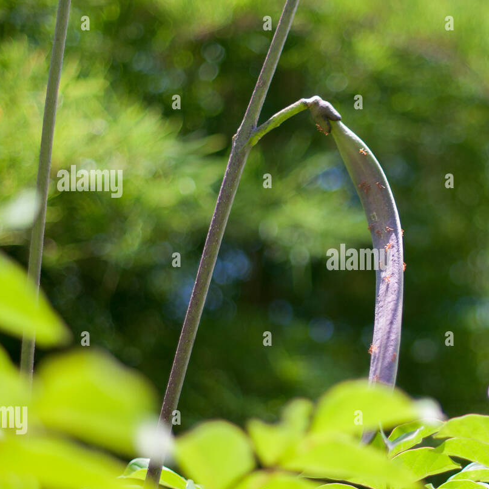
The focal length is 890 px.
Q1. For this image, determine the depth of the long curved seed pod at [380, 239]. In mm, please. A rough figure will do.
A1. 961 mm or so.

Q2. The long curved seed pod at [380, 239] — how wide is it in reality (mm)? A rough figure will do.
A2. My estimate is 31 mm.

